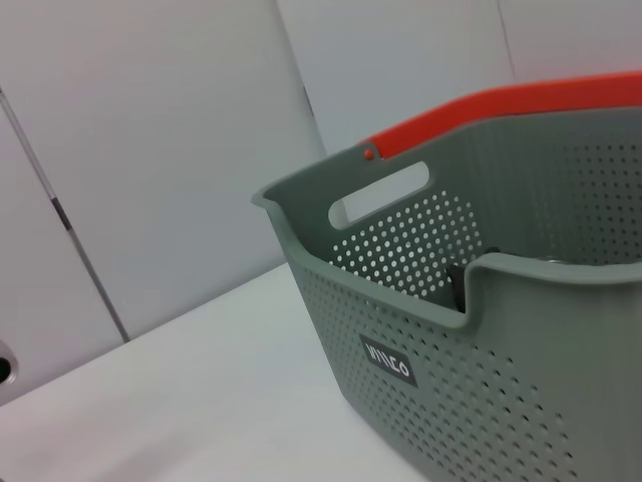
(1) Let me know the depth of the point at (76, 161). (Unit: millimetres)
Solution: Depth: 781 millimetres.
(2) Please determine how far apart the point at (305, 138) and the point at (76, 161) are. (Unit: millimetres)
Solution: That's roughly 319 millimetres.
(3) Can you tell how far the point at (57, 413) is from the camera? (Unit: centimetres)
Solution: 71.3 centimetres, roughly.
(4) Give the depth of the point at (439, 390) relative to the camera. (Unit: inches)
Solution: The camera is 12.9 inches from the point at (439, 390).
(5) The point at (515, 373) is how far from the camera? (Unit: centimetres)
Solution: The camera is 26.3 centimetres from the point at (515, 373).
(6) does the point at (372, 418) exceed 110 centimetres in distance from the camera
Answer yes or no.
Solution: No.
